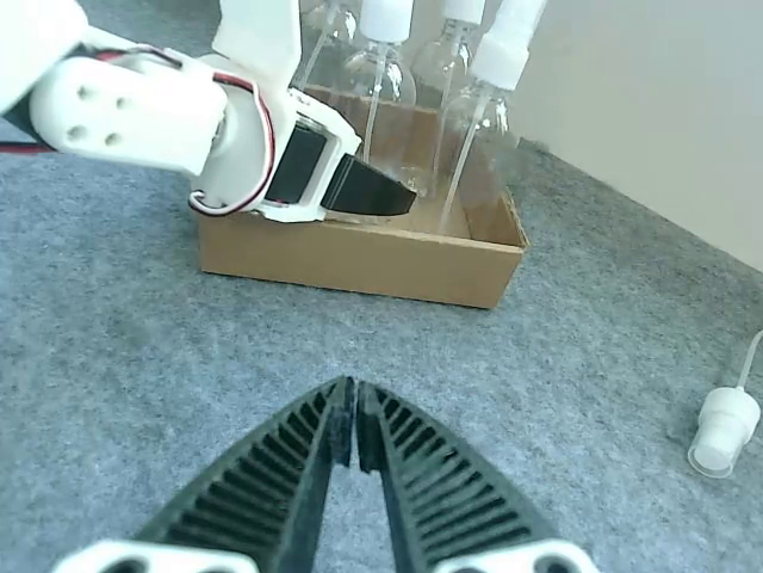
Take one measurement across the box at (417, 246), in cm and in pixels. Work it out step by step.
Actual size ≈ 13.1 cm
Edge pixels: (263, 279), (520, 225)
Size in the image = √((520 − 263)² + (279 − 225)²) = 263 px
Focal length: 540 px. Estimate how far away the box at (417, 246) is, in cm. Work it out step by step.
Depth = focal length × actual size / size in the image = 540 × 13.1 / 263 = 26.9 cm
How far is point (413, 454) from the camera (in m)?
0.101
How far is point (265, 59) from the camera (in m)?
0.189
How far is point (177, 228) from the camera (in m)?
0.277
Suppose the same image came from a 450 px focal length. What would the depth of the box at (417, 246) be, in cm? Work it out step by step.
Depth = focal length × actual size / size in the image = 450 × 13.1 / 263 = 22.4 cm
